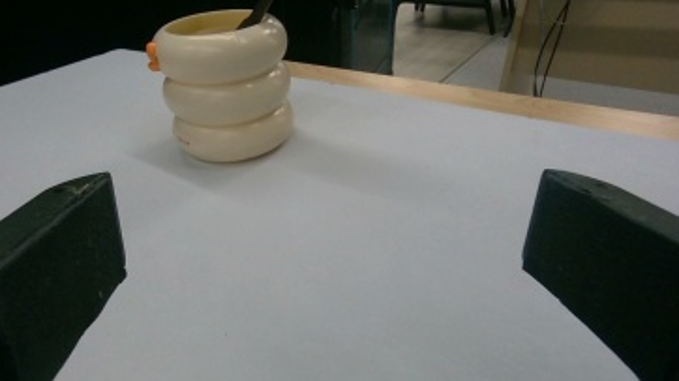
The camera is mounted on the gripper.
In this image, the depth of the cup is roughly 27.8 cm.
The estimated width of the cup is 9.6 cm.
